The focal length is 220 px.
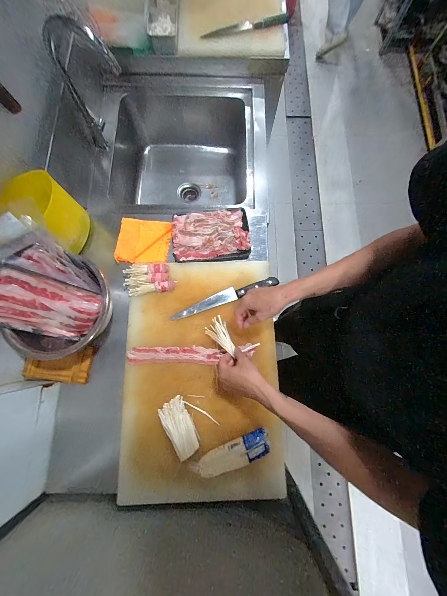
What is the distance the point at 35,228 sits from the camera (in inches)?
19.04

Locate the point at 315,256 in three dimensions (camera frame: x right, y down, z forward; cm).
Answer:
(61.7, -28.1, 150.7)

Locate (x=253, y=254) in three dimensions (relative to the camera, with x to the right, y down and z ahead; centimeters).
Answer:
(8.8, -13.1, 67.2)

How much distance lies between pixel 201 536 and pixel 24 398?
483mm

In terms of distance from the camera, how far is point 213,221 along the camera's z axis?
0.660 metres

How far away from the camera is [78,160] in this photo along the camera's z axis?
2.419 ft

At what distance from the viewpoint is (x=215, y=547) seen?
44.2 cm

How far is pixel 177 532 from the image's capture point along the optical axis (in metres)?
0.464

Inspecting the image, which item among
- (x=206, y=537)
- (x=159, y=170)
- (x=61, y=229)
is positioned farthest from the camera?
(x=159, y=170)

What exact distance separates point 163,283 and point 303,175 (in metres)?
1.499

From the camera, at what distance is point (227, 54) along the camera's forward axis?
0.835 metres

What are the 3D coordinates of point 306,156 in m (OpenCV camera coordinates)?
(0.605, -1.032, 1.632)

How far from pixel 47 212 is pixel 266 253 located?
1.960 feet

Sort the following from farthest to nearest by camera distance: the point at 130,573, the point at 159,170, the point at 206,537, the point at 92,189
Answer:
the point at 159,170 > the point at 92,189 > the point at 206,537 > the point at 130,573

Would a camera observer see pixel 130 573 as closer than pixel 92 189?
Yes

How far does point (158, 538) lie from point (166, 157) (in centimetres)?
130.3

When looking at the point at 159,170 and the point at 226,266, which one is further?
the point at 159,170

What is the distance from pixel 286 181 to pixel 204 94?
0.846 meters

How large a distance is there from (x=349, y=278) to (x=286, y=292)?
119 millimetres

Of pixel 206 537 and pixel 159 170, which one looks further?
pixel 159 170

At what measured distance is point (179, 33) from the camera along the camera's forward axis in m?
0.785

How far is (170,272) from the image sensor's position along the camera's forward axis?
0.621 meters

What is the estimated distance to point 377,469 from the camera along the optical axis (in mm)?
339
